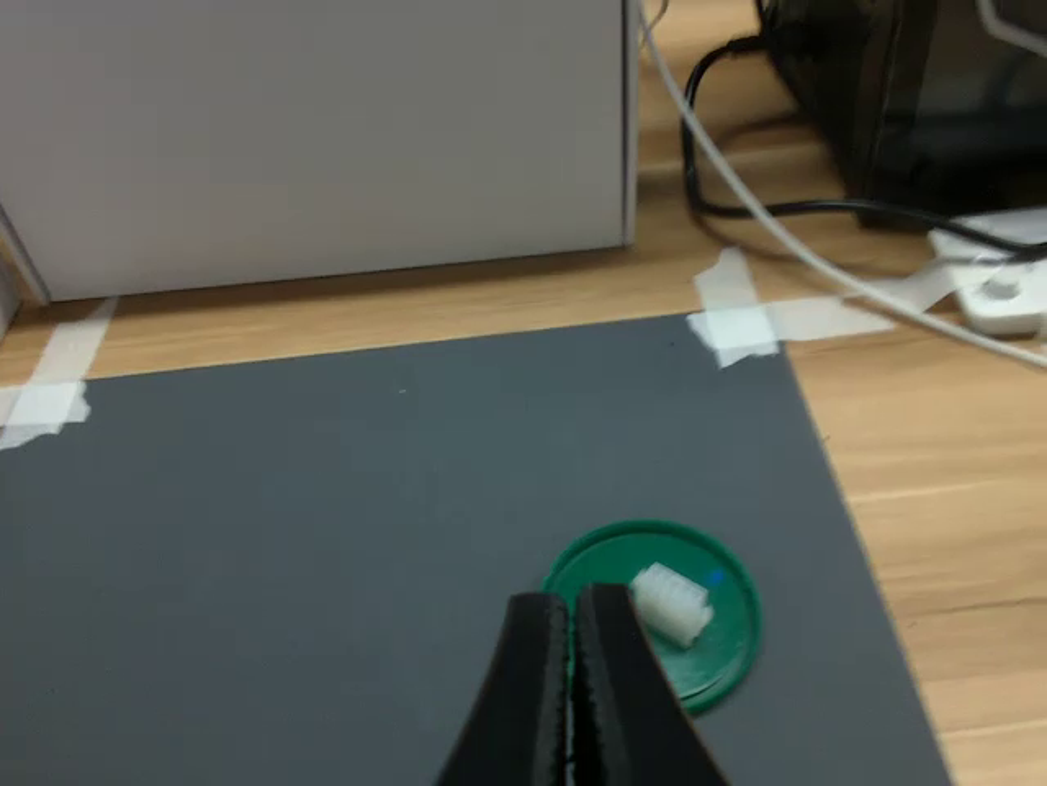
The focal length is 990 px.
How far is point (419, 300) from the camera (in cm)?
55.0
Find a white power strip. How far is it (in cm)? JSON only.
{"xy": [998, 287], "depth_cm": 49.5}
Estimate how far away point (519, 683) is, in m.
0.14
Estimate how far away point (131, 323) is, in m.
0.56
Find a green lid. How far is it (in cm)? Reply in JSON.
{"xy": [728, 629], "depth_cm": 37.7}
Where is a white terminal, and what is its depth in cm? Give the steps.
Pixel: (669, 605)
Opposite edges: (630, 583), (705, 627)
Apparent size = √((705 − 630)² + (627 − 583)²) = 87 px
Physical size ≈ 3.4 cm
Depth = focal length × physical size / apparent size = 990 × 3.4 / 87 = 38.7 cm
